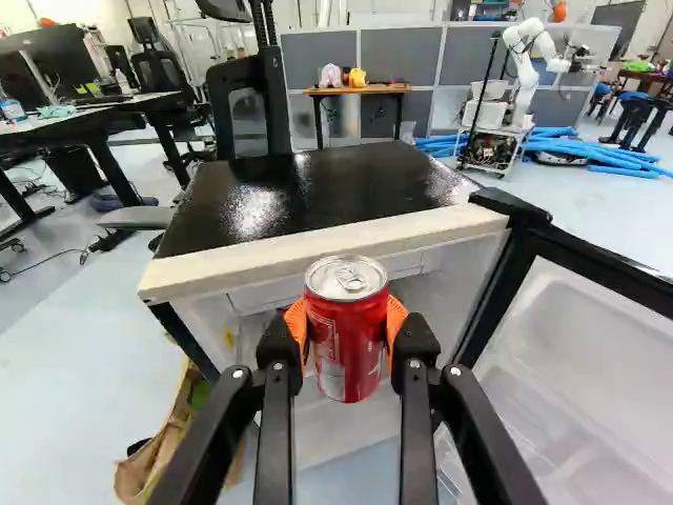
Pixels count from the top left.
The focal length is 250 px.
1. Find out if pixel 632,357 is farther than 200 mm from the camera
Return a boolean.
True
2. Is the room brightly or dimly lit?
The room is brightly lit.
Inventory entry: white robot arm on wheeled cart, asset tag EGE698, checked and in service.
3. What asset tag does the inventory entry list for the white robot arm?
The asset tag listed is EGE698.
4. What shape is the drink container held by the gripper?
A cylinder
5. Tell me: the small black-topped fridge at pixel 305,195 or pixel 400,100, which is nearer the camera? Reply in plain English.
The small black-topped fridge at pixel 305,195 is the nearer one.
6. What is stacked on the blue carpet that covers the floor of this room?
The floor isn't carpeted; it is a smooth, pale, hard surface.
